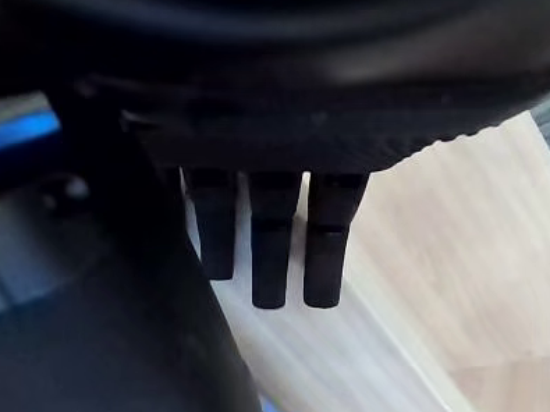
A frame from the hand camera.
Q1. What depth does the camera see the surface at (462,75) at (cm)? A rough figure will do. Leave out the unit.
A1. 6

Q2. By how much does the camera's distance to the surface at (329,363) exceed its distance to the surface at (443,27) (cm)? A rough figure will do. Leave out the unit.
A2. 12

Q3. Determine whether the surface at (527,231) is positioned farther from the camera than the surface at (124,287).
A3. Yes.

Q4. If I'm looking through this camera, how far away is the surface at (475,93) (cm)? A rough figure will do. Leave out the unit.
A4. 7

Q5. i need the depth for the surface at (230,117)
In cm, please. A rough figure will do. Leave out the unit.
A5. 6

